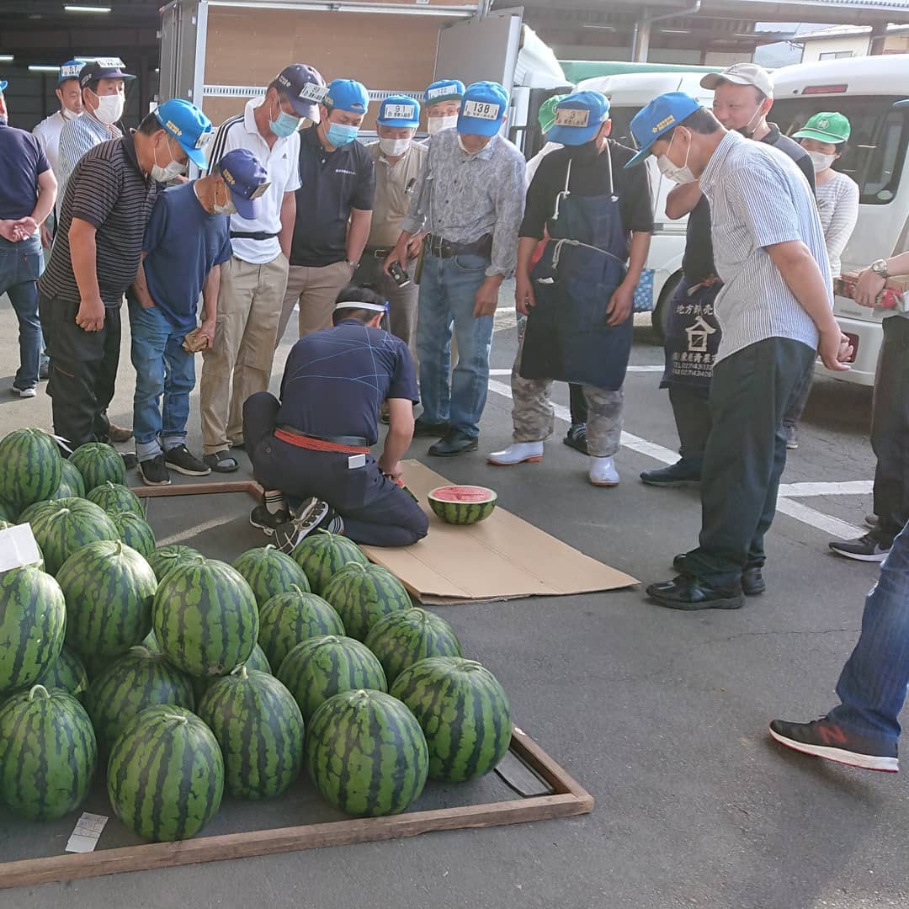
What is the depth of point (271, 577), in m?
3.654
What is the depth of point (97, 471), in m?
4.691
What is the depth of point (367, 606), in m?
3.639
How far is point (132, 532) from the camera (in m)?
3.818
